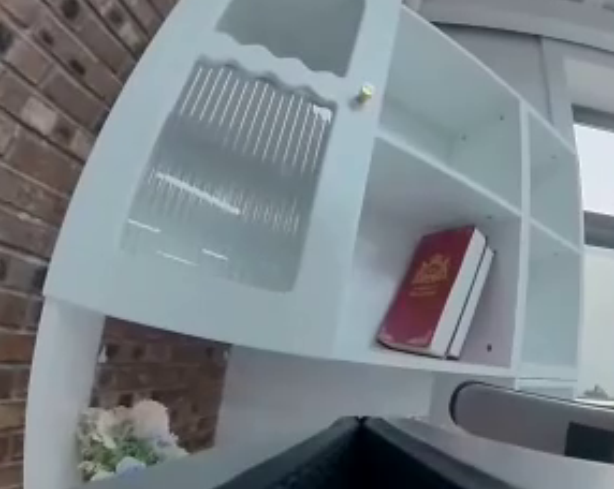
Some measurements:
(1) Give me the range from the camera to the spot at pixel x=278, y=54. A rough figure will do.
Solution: Around 16 inches.
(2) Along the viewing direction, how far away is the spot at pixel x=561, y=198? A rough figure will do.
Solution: Its depth is about 29 inches.
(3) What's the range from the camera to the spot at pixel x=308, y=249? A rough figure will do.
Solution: 14 inches or so.
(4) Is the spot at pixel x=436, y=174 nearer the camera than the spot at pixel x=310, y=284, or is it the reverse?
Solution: The spot at pixel x=310, y=284 is in front.
